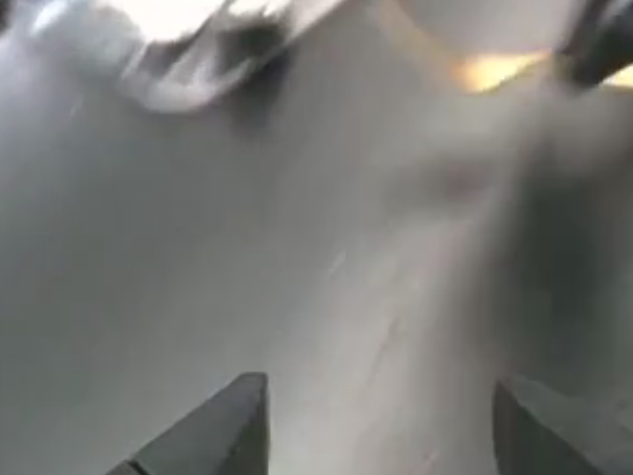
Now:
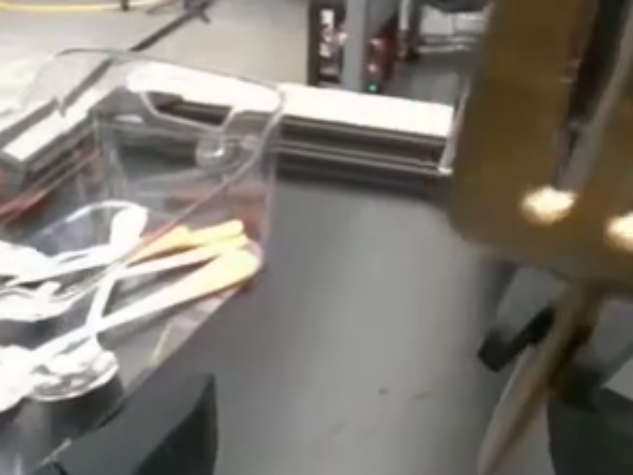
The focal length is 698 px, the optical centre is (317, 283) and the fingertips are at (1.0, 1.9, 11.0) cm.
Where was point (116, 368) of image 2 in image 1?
[287, 12]
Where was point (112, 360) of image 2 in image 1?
[289, 1]
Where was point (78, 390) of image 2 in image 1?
[251, 26]
